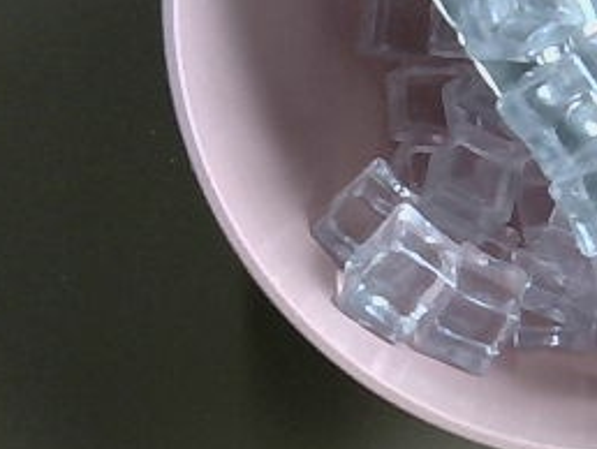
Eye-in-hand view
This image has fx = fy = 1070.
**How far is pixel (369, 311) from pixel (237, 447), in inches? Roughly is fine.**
About 4 inches apart.

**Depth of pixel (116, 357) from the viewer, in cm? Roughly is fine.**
Around 34 centimeters.

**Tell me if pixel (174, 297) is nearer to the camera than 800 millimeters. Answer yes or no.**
yes

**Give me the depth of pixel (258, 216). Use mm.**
Pixel (258, 216) sits about 252 millimeters away.

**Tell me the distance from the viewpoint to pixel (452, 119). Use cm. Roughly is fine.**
I'd estimate 29 centimeters.

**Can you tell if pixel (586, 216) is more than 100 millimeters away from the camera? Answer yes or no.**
yes

